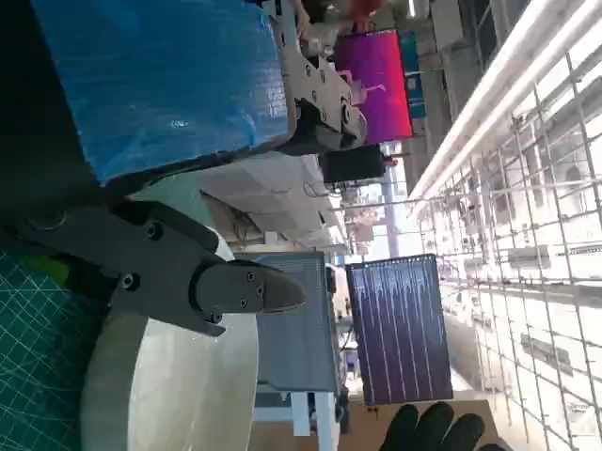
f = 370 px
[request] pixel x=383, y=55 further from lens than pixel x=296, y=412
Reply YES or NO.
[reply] YES
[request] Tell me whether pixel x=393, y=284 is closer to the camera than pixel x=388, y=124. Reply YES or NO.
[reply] YES
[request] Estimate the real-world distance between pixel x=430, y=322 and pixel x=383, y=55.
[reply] about 1.65 m
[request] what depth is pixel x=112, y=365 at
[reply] about 0.22 m
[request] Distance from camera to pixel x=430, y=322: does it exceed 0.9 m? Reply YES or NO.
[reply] YES
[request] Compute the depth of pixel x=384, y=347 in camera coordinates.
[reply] about 1.57 m
